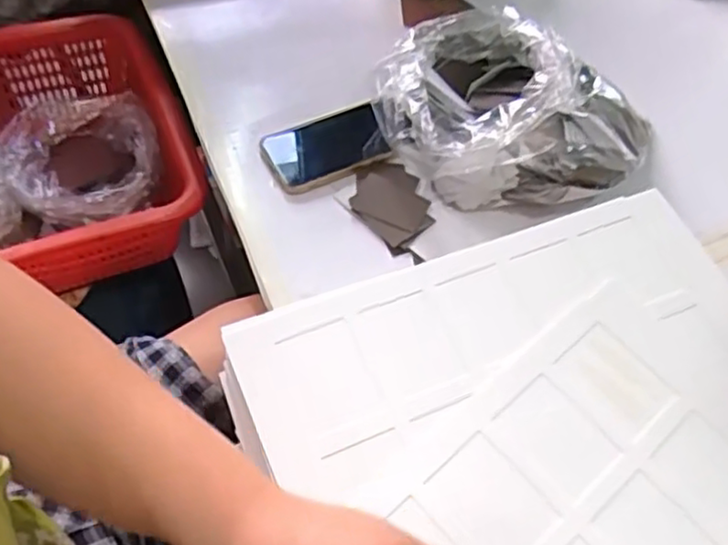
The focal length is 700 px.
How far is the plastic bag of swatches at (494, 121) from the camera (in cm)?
68.0
